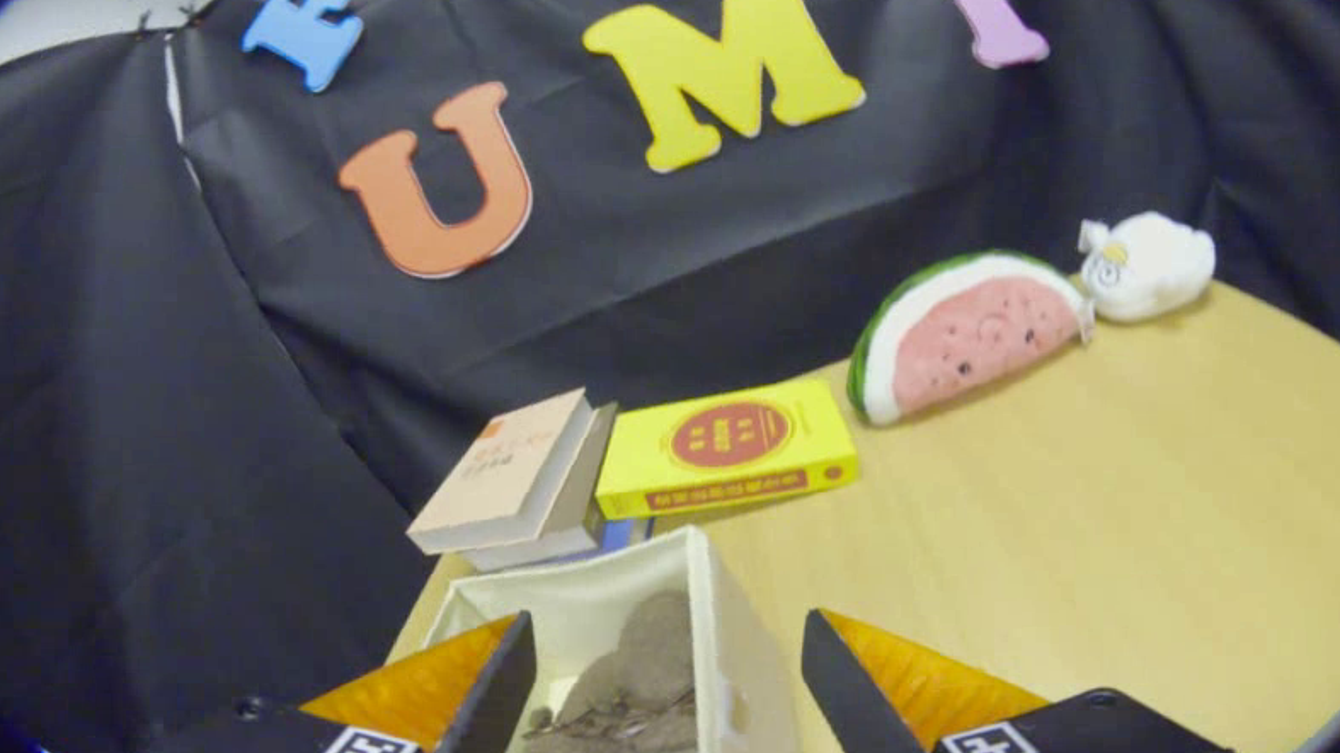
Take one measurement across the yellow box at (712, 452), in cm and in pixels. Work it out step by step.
Physical span ≈ 26.8 cm
Opposite edges: (600, 474), (846, 427)
Span in the image = √((846 - 600)² + (474 - 427)²) = 250 px
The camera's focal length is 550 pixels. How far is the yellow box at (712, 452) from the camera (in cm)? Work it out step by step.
Distance = focal length · physical span / span in the image = 550 · 26.8 / 250 = 59.0 cm
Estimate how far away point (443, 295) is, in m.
0.86
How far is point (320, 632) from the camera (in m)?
0.76
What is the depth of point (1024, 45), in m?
0.61
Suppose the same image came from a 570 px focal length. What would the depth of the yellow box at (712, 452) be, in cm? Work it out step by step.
Distance = focal length · physical span / span in the image = 570 · 26.8 / 250 = 61.1 cm
